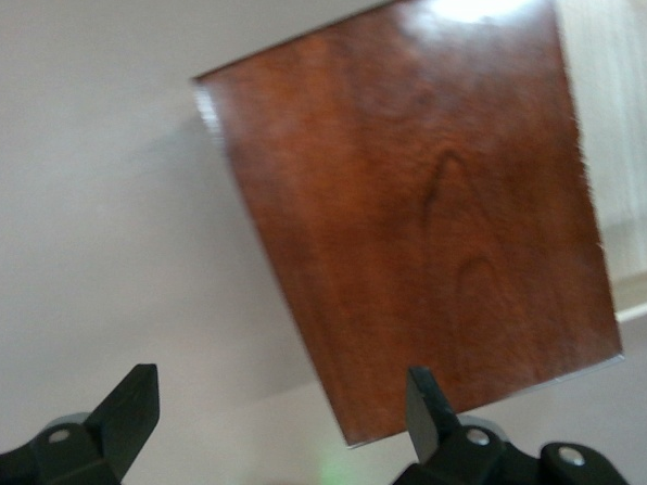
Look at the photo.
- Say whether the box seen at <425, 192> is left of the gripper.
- nope
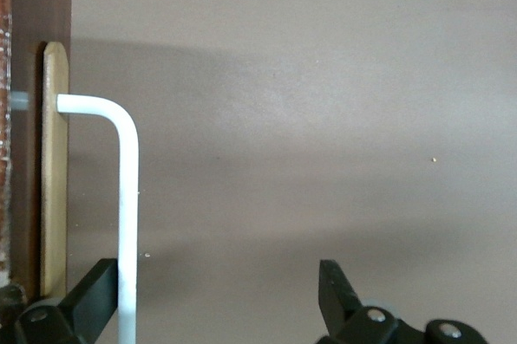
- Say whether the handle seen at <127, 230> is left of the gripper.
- yep
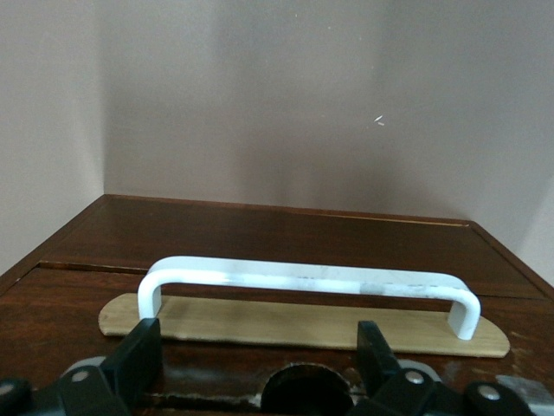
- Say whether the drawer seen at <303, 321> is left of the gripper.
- nope
